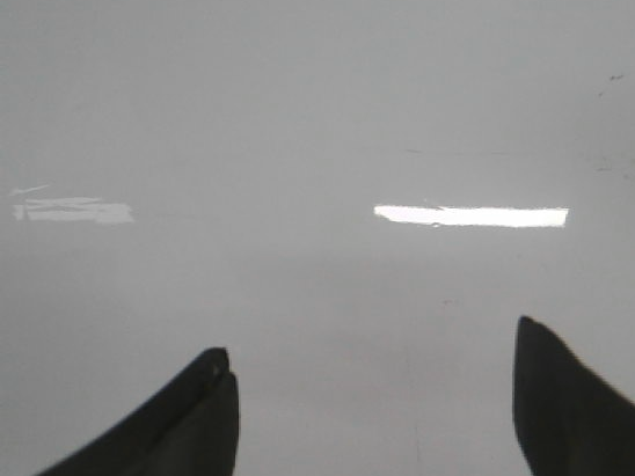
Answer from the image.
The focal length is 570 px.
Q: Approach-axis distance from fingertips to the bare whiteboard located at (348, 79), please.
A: Looks like 29.7 centimeters.
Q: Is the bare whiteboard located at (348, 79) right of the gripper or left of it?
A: Left, judging by the image.
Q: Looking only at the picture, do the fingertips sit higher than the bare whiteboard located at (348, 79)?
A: No.
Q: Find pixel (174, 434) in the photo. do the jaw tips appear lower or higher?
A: In the photo, the jaw tips appear higher than pixel (174, 434).
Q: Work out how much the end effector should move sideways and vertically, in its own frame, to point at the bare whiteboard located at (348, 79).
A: Go 1.8 centimeters to the left and 3.0 centimeters up.
